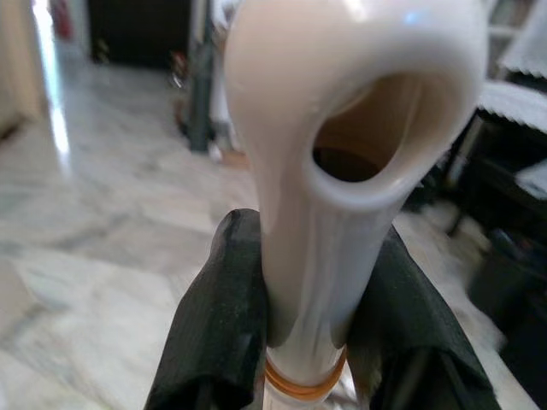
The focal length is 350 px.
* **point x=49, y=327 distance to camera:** 37.5 inches
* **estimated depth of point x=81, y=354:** 35.8 inches
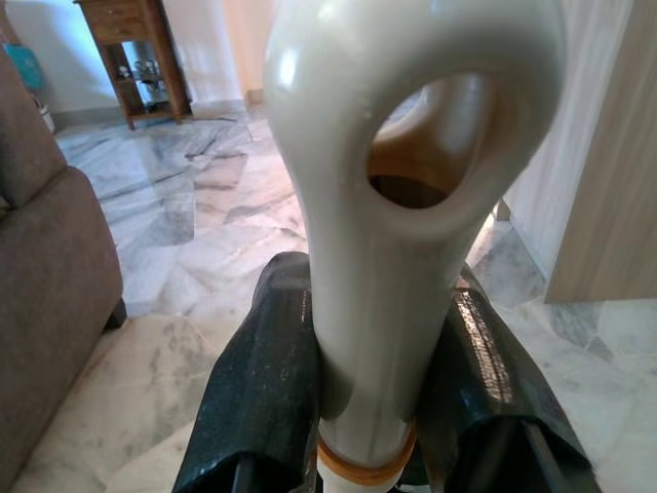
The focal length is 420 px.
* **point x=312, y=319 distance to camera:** 2.7 inches
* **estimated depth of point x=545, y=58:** 2.3 inches
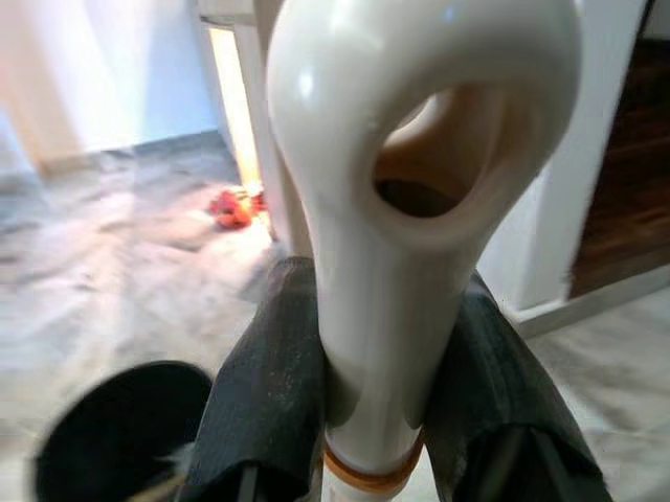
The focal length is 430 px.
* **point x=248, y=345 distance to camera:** 2.6 inches
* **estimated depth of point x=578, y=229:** 38.1 inches
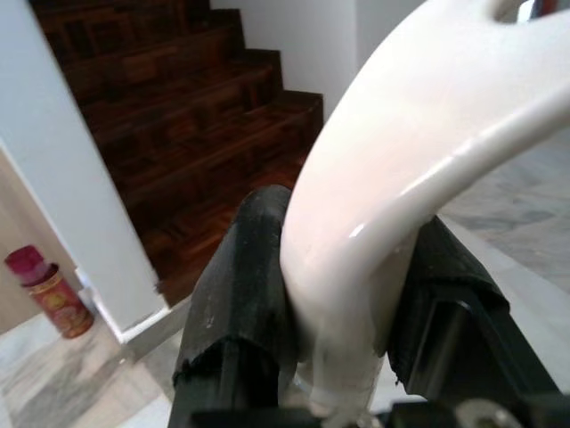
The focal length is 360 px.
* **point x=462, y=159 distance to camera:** 2.4 inches
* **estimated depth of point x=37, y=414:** 36.2 inches
